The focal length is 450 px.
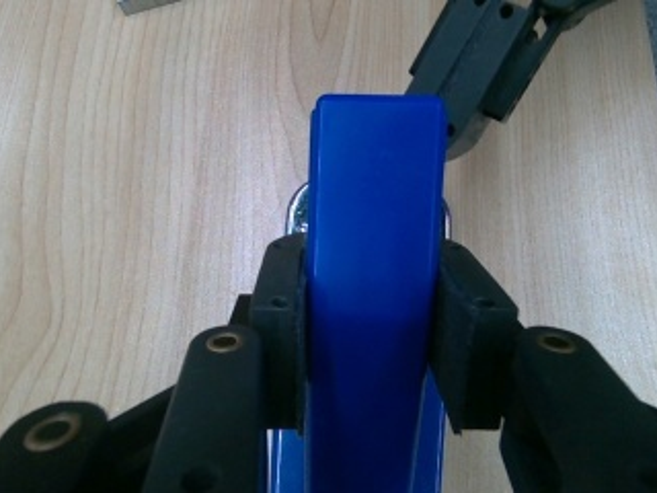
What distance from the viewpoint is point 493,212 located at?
0.536ft

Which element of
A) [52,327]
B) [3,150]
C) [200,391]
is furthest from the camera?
[3,150]

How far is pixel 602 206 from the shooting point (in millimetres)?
163

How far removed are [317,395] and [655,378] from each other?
13.0cm

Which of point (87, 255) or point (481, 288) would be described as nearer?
point (481, 288)

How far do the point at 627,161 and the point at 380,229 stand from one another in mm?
142

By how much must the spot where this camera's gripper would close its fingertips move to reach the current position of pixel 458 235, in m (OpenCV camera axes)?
(0.040, -0.012, 0.048)

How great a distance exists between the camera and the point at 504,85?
10.4 centimetres

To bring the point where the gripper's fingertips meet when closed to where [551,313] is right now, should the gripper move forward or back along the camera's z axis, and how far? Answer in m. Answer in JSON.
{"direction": "forward", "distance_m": 0.039}

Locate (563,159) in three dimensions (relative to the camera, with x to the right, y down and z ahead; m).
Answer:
(0.088, -0.033, 0.168)

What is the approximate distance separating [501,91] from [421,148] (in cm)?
4.6

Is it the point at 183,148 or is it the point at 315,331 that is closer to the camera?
the point at 315,331

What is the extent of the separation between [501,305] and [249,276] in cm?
11.0

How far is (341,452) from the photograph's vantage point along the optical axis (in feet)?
0.26

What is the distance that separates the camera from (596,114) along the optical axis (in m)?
0.17

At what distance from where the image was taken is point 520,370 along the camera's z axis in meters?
0.06

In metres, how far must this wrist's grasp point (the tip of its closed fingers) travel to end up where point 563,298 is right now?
0.09

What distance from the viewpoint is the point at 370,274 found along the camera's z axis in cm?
7.3

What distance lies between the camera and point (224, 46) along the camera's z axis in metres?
0.19

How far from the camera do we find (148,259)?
164mm

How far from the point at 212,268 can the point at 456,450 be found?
103mm

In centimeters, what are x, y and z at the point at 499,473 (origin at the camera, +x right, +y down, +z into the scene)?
(5.4, 7.1, 14.0)

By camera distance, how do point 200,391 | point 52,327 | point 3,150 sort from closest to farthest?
point 200,391, point 52,327, point 3,150

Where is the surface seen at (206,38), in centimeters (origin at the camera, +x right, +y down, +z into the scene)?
(-5.3, -9.0, 19.0)

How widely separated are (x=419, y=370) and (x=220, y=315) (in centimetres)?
9.8

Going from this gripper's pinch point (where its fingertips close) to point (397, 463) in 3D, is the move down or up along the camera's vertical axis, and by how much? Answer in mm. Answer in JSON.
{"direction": "down", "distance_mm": 31}
